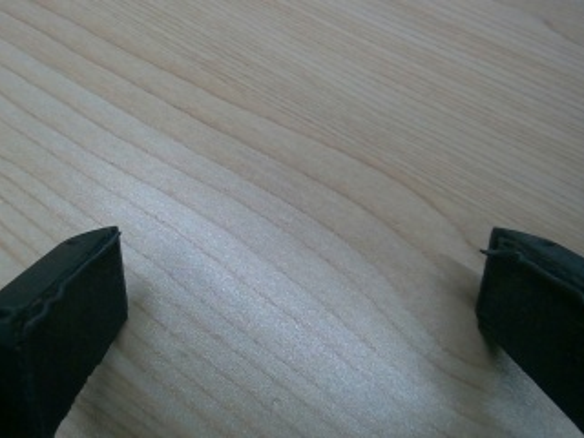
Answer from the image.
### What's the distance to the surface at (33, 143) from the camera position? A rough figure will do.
It's 5 inches away.

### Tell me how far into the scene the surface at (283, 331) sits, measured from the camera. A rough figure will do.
About 4 inches.

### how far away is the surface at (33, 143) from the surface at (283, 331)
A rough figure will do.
About 4 inches apart.

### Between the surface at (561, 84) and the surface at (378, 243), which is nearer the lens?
The surface at (378, 243) is nearer.

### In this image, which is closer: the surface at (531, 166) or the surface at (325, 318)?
That would be the surface at (325, 318).

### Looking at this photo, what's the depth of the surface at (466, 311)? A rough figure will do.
Roughly 4 inches.

